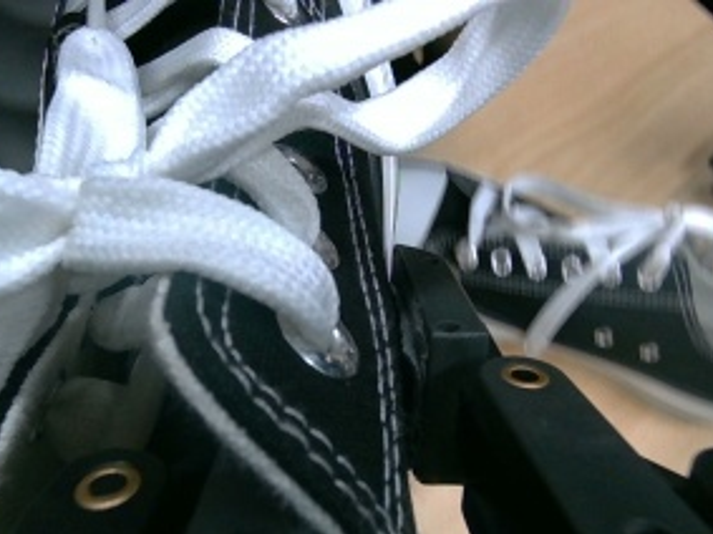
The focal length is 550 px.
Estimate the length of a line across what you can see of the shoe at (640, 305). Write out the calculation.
Physical size ~ 9.2 cm
Endpoints: (612, 376), (680, 205)
Size in the image = sqrt((680 - 612)**2 + (376 - 205)**2) = 184 px
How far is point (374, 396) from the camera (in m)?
0.077
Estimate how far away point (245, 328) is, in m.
0.073
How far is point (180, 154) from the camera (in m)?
0.076
